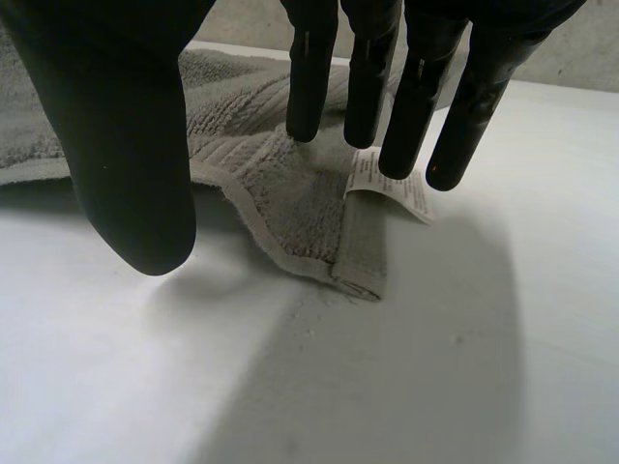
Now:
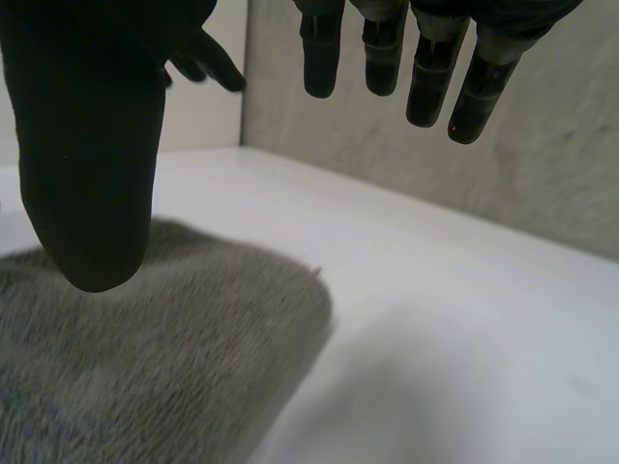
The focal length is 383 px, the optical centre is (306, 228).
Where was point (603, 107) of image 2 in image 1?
out of view
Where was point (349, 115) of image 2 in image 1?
out of view
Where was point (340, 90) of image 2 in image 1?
out of view
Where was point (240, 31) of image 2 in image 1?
out of view
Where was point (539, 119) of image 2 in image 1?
out of view
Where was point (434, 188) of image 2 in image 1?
[259, 31]
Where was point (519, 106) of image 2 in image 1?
out of view
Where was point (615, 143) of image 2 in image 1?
out of view
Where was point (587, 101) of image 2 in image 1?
out of view
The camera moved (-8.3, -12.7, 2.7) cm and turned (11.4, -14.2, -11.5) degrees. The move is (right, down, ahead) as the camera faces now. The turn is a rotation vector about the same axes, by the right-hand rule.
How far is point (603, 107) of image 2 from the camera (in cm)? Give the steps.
Match in image 1: out of view, so can't triangulate
Depth by eye ≈ 49.6 cm
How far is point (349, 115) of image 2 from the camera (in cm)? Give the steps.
Match in image 1: out of view, so can't triangulate
Depth by eye ≈ 74.2 cm
